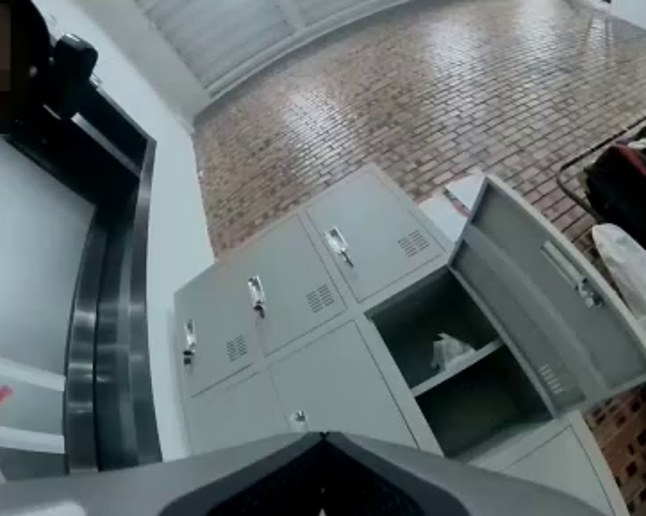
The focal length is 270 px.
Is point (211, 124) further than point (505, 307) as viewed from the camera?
Yes

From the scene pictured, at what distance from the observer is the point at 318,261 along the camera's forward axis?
29.23 inches

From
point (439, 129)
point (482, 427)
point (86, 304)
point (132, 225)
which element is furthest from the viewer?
point (439, 129)

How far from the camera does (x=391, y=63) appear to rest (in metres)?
1.962

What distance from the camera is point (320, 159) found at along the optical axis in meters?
1.626

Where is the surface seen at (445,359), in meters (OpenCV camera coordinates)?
(0.280, 0.225, 0.552)

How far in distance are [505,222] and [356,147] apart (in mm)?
1283

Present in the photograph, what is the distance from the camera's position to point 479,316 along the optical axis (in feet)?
2.006

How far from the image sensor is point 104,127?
1.328 meters

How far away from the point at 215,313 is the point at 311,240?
37.7 centimetres

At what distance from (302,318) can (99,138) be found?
51.30 inches

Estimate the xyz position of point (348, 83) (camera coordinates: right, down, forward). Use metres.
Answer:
(0.204, -1.408, 2.022)

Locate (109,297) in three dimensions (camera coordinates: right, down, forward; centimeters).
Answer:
(-75.7, 11.6, 80.3)

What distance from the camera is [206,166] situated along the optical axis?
7.376 ft

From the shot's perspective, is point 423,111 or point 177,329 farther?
point 423,111

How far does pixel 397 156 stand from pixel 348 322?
1.095 m

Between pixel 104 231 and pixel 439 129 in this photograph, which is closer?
pixel 104 231

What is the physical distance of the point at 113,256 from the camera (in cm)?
93.6

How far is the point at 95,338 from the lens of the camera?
72.8 cm

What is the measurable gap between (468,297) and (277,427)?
565 mm

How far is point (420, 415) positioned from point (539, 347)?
262 mm

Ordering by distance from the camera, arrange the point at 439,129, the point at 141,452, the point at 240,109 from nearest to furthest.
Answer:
the point at 141,452 < the point at 439,129 < the point at 240,109

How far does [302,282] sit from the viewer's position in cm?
72.7
